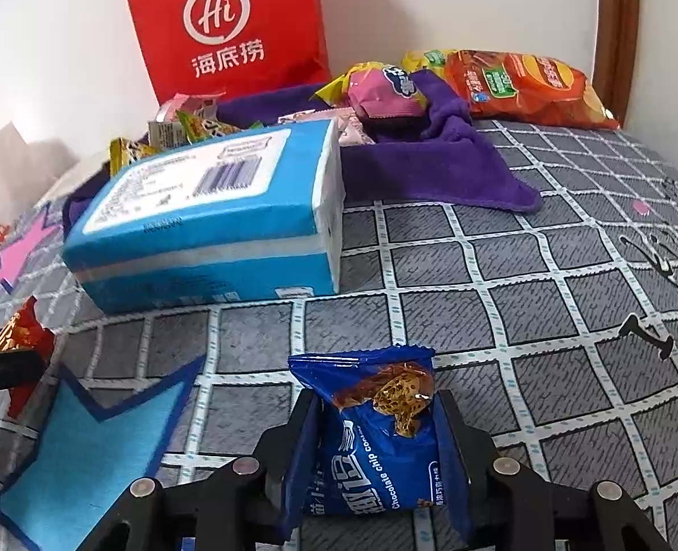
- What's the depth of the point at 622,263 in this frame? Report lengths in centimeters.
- Around 15 centimeters.
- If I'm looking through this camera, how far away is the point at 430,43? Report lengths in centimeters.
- That's 44 centimeters.
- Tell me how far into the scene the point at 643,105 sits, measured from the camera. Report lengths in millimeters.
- Estimated at 364 millimeters.
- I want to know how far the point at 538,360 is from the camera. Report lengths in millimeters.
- I'd estimate 124 millimeters.
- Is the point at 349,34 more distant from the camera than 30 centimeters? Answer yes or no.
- Yes.
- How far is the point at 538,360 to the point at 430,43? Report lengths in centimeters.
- I get 51 centimeters.
